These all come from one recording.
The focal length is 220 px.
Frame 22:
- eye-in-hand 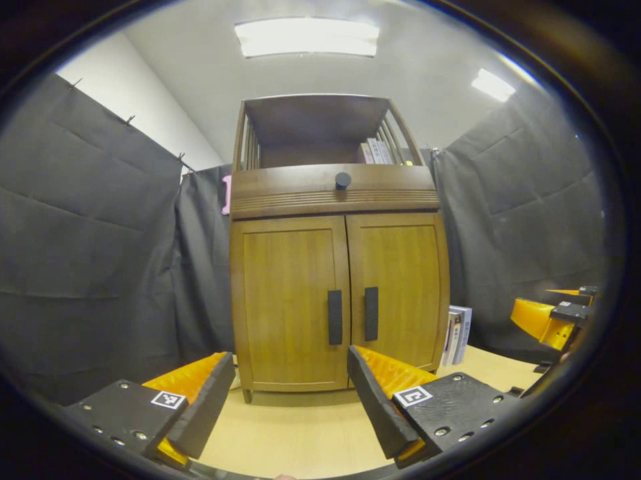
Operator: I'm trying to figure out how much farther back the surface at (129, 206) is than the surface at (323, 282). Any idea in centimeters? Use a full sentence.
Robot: With the surface at (323, 282) set to zero depth, the surface at (129, 206) sits at 21.6 centimeters.
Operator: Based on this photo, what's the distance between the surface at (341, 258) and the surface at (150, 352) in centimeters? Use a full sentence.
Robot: A straight line from the surface at (341, 258) to the surface at (150, 352) would be 87.9 centimeters long.
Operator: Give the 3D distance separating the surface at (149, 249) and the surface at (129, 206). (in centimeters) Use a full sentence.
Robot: The actual distance between the surface at (149, 249) and the surface at (129, 206) is close to 23.6 centimeters.
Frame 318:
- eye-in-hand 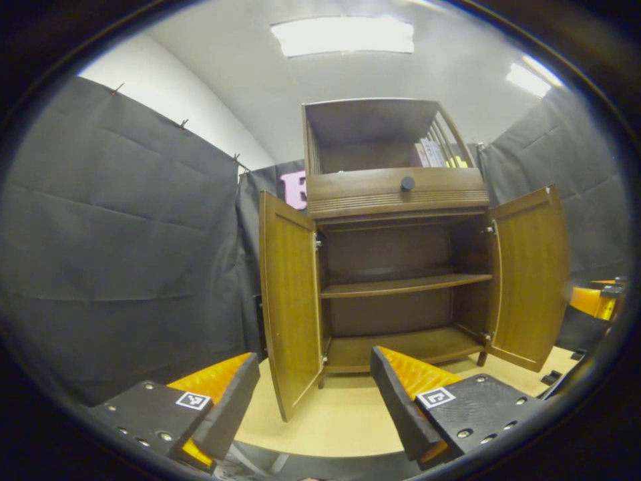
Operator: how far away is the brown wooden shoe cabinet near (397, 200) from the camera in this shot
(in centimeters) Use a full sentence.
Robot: Measured from the camera, the brown wooden shoe cabinet near (397, 200) is 55.0 centimeters away.
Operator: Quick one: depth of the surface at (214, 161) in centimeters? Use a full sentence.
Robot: The range from the camera to the surface at (214, 161) is 127.0 centimeters.
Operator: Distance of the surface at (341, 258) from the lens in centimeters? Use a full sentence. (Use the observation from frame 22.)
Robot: The range from the camera to the surface at (341, 258) is 39.7 centimeters.
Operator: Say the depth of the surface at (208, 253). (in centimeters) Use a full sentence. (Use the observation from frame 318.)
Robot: The distance between the camera and the surface at (208, 253) comes out to 111.5 centimeters.
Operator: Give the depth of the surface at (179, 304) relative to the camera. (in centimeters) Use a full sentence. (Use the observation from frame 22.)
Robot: The estimated depth of the surface at (179, 304) from the camera is 81.1 centimeters.
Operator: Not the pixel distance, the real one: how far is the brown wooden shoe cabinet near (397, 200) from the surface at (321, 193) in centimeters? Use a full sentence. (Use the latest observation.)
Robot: distance from the brown wooden shoe cabinet near (397, 200) to the surface at (321, 193) is roughly 21.6 centimeters
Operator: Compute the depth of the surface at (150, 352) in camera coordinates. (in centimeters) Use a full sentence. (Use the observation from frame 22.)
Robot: The surface at (150, 352) sits 55.1 centimeters from the camera.
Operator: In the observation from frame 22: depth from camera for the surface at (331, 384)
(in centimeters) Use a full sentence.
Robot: The camera sees the surface at (331, 384) at a depth of 35.7 centimeters.
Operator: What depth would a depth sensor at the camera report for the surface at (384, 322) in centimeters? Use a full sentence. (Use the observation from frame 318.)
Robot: Measured from the camera, the surface at (384, 322) is 91.6 centimeters away.
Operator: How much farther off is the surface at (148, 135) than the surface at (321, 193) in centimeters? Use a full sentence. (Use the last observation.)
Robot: The range offset of the surface at (148, 135) beyond the surface at (321, 193) is 9.5 centimeters.
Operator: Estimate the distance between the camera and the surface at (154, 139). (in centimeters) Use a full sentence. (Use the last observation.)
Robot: The distance between the camera and the surface at (154, 139) comes out to 74.5 centimeters.
